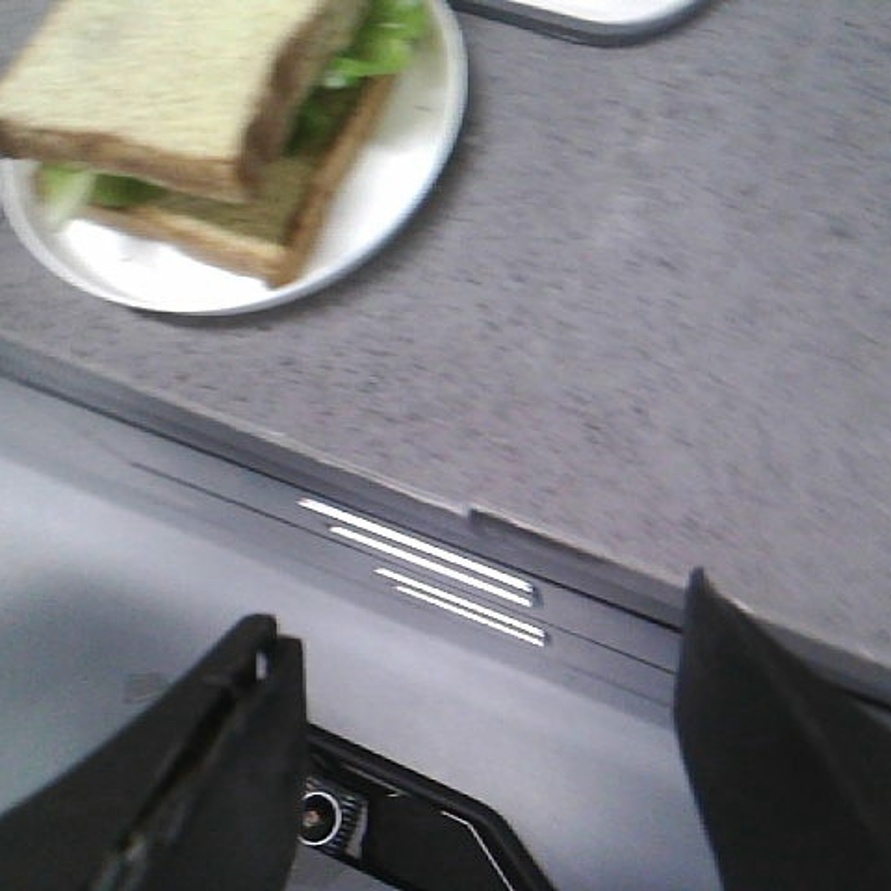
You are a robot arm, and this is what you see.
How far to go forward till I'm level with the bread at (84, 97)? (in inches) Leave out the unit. 9.0
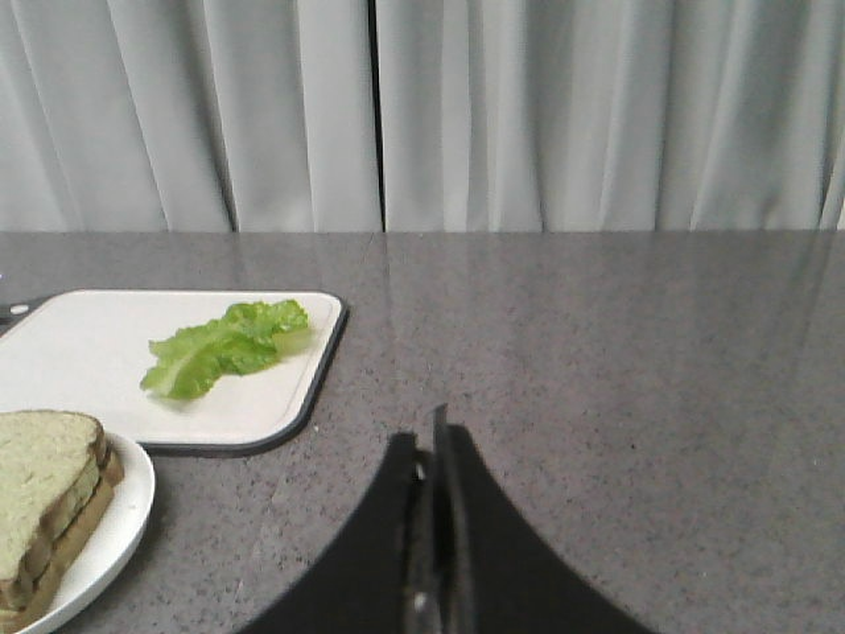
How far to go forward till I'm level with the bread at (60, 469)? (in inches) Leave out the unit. 9.0
